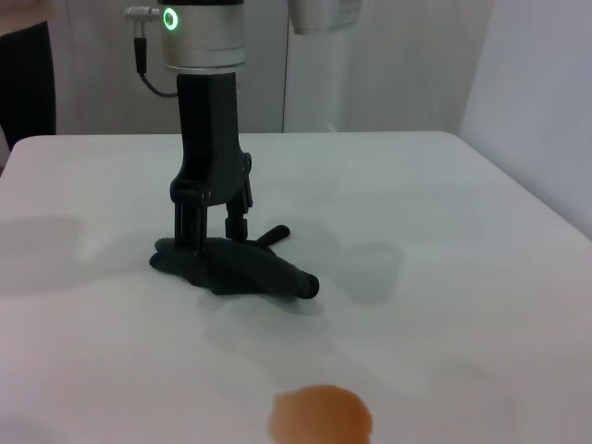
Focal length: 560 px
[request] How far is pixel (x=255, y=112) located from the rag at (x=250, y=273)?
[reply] 42.1 inches
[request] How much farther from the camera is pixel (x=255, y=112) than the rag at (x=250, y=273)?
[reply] 40.0 inches
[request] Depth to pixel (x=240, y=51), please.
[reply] 14.3 inches
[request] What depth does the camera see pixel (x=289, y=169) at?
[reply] 26.1 inches
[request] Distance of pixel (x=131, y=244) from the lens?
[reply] 19.7 inches
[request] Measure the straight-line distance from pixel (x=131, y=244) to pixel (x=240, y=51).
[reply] 8.6 inches
